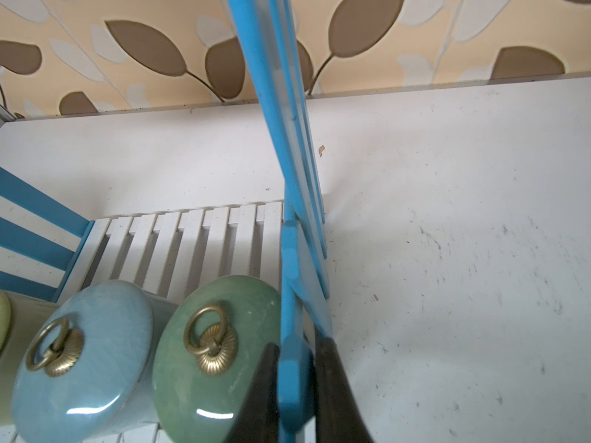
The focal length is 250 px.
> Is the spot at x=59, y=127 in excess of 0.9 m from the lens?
no
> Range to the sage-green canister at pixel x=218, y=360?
0.13 m
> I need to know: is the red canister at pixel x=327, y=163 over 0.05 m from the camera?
not visible
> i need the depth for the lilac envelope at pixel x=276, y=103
not found
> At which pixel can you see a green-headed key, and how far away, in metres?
not in the image
